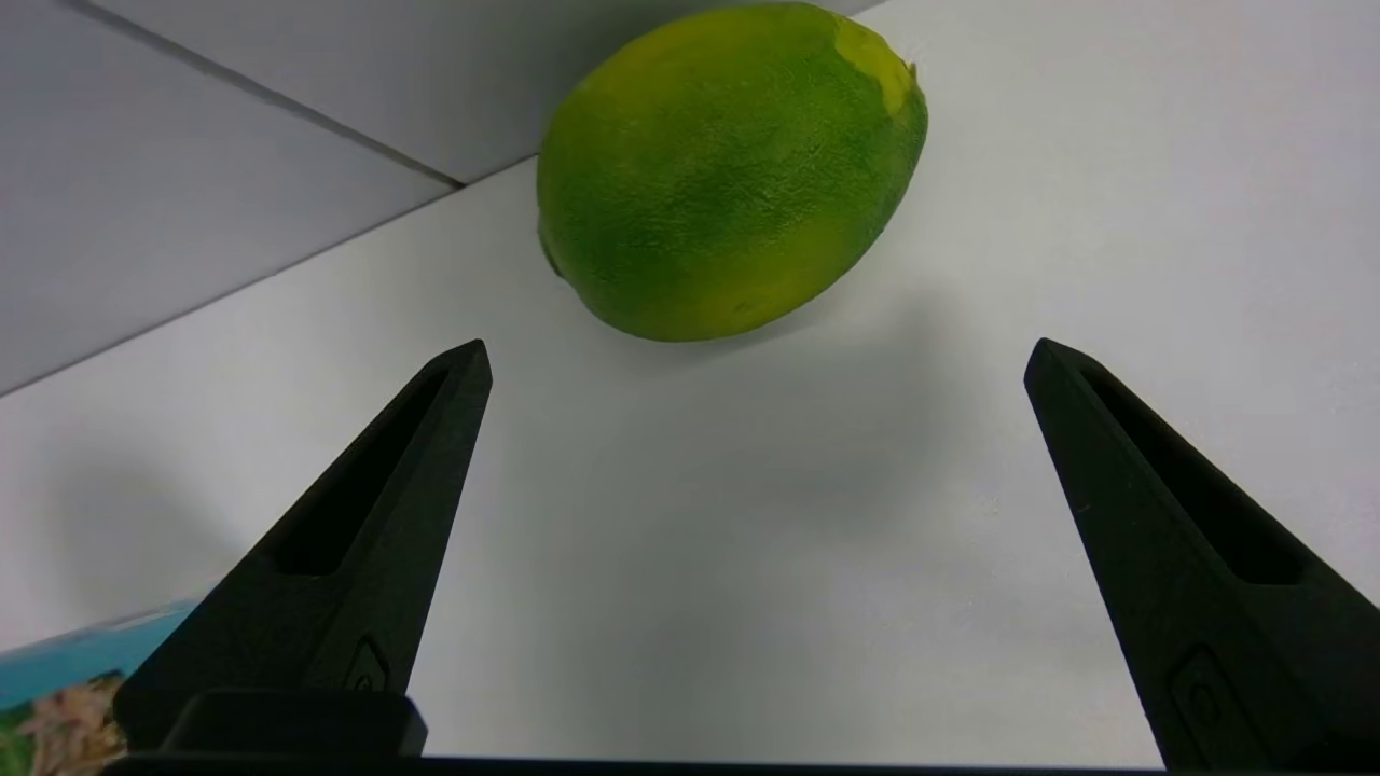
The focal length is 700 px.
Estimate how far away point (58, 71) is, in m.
0.121
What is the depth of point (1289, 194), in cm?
15.9
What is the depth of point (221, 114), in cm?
14.4
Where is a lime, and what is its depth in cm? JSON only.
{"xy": [731, 171], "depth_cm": 12.9}
